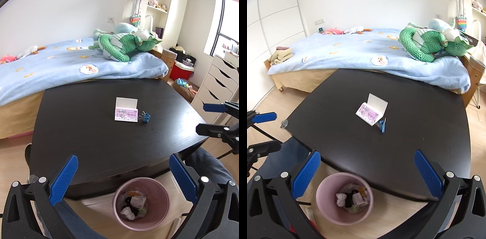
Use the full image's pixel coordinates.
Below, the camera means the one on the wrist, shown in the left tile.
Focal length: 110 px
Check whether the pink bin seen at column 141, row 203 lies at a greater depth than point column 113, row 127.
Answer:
yes
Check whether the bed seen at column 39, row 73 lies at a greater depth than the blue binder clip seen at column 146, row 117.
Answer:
yes
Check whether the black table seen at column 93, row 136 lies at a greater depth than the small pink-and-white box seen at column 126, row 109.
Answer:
no
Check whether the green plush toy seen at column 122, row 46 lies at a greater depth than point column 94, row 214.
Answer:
yes
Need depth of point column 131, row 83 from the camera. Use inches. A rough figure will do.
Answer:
19
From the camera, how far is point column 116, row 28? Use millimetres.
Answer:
610
